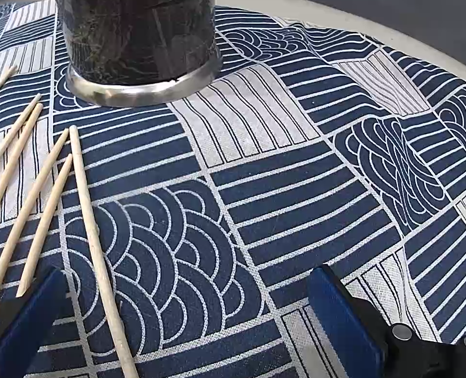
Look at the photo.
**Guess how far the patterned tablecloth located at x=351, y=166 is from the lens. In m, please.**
The patterned tablecloth located at x=351, y=166 sits about 0.161 meters away.

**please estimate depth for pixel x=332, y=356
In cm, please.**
10.2 centimeters from the camera.

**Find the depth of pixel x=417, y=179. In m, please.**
The camera is 0.165 meters from pixel x=417, y=179.

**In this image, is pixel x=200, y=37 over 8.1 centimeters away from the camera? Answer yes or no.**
yes

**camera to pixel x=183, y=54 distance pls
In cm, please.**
Roughly 16.7 centimeters.

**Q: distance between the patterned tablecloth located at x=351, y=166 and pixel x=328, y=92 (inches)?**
Roughly 2.6 inches.

